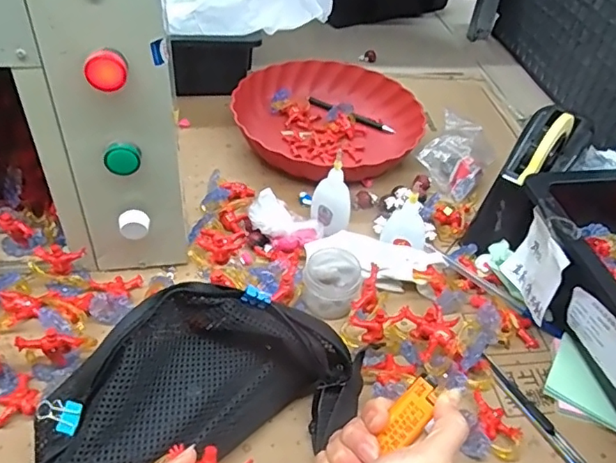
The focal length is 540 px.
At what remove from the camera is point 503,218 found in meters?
0.558

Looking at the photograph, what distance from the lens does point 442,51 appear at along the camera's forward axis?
3.269ft

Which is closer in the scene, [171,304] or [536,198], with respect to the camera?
[171,304]

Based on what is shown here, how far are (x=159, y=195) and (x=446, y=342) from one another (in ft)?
0.927

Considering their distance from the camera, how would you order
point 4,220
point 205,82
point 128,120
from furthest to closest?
point 205,82, point 4,220, point 128,120

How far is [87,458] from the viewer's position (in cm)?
34.1

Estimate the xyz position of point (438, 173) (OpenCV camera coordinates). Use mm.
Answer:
(168, -75, 697)

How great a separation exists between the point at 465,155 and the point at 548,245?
0.217m

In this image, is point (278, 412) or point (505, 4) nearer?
point (278, 412)

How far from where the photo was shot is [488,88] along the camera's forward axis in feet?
2.981

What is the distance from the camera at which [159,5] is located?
1.221 ft

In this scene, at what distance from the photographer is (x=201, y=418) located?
1.242 ft

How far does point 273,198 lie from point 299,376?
195 millimetres

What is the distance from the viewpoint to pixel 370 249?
55.5 cm

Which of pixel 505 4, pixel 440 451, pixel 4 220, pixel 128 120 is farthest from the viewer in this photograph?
pixel 505 4

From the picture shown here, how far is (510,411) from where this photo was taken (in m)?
0.462

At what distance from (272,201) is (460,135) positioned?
288 millimetres

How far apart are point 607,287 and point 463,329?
12.0cm

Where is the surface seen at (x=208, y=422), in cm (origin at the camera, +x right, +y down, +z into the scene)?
(-7.0, 13.3, 37.9)

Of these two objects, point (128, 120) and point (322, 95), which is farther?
point (322, 95)

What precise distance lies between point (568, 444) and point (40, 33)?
19.99 inches

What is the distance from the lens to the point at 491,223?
0.570 metres

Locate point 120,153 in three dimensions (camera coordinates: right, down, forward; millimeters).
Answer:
(-149, -62, 431)
